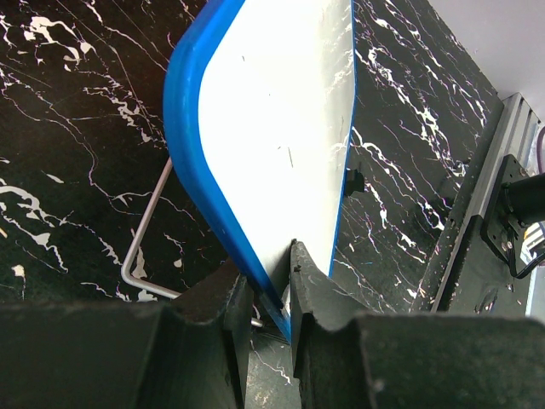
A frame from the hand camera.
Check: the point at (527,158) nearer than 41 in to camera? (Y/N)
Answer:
Y.
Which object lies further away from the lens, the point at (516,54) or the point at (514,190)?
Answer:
point at (516,54)
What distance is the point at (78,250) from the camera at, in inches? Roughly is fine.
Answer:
8
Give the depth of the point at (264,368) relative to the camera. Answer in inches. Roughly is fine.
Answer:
9
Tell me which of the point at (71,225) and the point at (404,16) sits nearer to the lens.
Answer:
point at (71,225)
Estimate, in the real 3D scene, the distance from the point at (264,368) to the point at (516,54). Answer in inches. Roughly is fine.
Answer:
28
